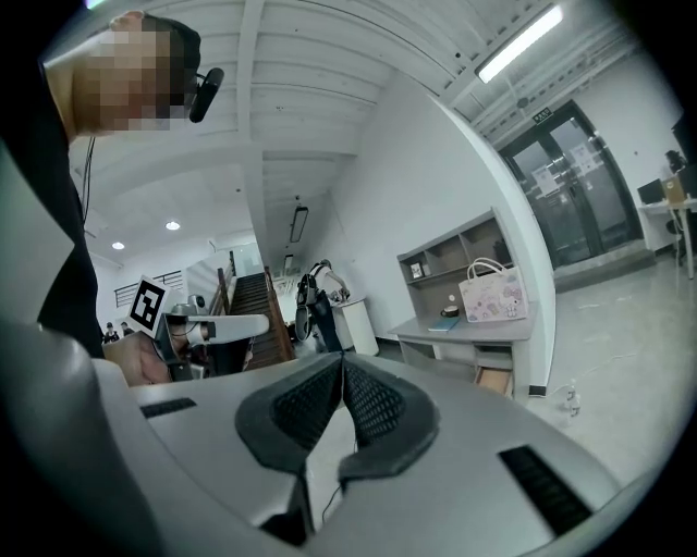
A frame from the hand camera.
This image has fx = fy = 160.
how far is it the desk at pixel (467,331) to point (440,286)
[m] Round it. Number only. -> 0.6
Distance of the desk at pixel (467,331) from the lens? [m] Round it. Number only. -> 0.8
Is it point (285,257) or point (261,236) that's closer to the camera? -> point (261,236)
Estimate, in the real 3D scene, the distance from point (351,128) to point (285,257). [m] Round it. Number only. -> 3.8
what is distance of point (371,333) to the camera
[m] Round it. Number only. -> 2.0
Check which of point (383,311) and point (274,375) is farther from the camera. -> point (383,311)
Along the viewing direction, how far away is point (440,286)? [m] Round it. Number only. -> 1.3
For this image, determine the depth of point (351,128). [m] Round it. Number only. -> 1.6
